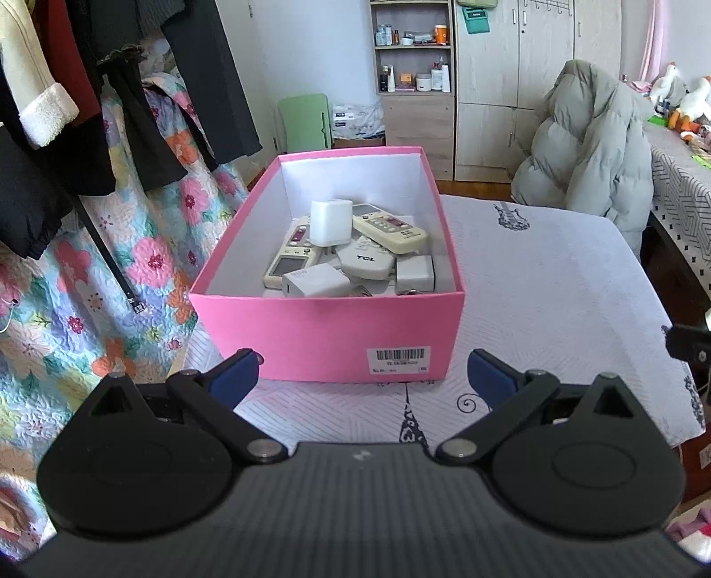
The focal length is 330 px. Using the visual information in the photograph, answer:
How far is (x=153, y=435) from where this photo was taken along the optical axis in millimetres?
56

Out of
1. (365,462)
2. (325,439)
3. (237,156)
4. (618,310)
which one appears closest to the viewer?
(365,462)

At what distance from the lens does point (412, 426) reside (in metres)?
0.254

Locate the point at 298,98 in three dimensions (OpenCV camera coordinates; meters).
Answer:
(-0.461, -1.328, 2.222)

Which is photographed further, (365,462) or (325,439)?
(325,439)

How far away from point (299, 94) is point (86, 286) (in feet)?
6.897

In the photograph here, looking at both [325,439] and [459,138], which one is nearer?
[325,439]

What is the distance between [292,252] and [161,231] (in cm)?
65.9

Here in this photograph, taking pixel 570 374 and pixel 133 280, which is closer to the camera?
pixel 570 374

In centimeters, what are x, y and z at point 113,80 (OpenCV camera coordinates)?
(-73.9, -58.4, 65.2)

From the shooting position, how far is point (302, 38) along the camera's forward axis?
189.2 centimetres

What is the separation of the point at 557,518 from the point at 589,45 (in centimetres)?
240.1

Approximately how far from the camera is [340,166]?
452 mm

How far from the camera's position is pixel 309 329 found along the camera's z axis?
0.242 m

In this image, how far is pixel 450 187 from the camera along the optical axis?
2120 mm

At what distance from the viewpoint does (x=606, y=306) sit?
324 millimetres

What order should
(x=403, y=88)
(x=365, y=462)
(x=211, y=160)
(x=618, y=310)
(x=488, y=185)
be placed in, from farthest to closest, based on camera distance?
(x=488, y=185) → (x=403, y=88) → (x=211, y=160) → (x=618, y=310) → (x=365, y=462)

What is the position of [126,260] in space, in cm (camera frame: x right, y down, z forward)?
(-63.5, -3.9, 74.3)

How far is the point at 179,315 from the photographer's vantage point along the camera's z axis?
36.92 inches

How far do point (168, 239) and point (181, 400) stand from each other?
1.006m

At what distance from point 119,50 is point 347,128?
178.3 centimetres

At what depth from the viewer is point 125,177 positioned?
67.8 cm

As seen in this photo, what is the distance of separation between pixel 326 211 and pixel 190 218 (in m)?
0.879
